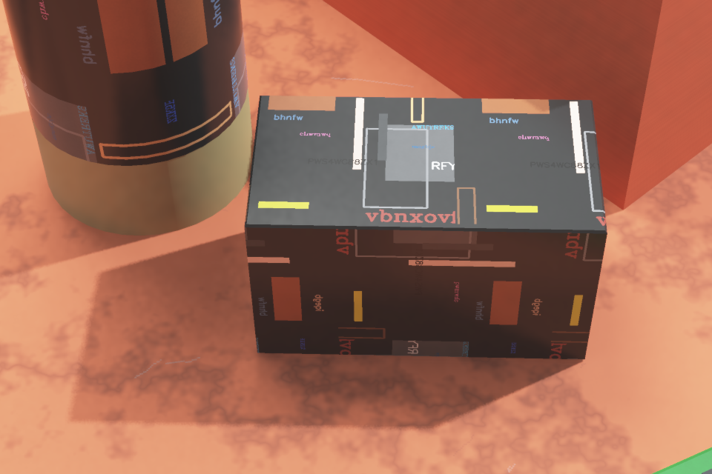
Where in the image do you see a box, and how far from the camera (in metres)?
[424, 227], 0.480 metres

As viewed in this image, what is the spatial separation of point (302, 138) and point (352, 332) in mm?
74

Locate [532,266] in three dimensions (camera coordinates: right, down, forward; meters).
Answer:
(0.061, 0.010, 0.492)

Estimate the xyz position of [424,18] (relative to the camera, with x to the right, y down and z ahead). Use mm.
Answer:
(30, -95, 618)

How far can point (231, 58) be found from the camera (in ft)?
1.78

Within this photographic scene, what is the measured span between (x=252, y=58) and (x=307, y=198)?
0.17 meters

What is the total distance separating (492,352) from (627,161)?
98mm

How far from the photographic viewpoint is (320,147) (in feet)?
1.66

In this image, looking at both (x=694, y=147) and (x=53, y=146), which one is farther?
(x=694, y=147)

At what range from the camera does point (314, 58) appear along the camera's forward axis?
647 millimetres

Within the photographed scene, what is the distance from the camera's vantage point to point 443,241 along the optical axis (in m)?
0.48

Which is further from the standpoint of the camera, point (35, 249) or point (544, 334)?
point (35, 249)

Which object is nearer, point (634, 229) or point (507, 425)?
point (507, 425)

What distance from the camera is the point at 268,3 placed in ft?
2.21

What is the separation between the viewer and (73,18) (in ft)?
1.62

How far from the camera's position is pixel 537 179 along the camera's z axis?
0.49 metres

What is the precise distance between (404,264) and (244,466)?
0.09m

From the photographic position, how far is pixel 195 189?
1.855ft
